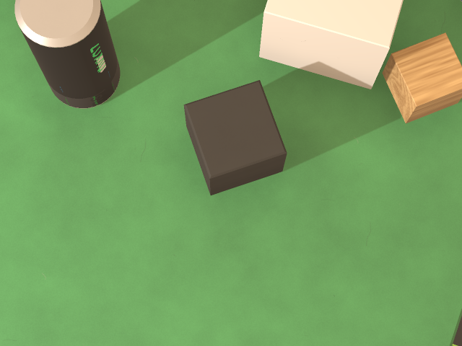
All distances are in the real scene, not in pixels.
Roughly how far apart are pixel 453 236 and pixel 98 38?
289mm

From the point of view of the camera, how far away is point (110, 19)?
0.77 meters

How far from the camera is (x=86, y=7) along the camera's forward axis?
0.62 metres

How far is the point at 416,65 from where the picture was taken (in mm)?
714

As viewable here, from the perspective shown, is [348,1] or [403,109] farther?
[403,109]

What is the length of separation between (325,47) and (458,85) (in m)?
0.10

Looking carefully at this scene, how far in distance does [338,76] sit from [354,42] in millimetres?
72

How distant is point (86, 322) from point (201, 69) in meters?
0.20

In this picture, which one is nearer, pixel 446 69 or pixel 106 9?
pixel 446 69

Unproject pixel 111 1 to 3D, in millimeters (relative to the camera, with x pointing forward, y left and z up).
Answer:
(768, 90, 130)

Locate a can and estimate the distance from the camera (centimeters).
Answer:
(71, 48), 62.8 centimeters

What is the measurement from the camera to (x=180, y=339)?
709 mm

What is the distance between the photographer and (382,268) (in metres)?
0.72

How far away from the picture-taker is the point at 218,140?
686 millimetres

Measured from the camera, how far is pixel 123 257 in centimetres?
72.2

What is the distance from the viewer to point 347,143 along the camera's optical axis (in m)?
0.74

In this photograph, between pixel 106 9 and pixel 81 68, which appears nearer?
pixel 81 68

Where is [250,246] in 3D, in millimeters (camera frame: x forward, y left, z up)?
(725, -14, -52)
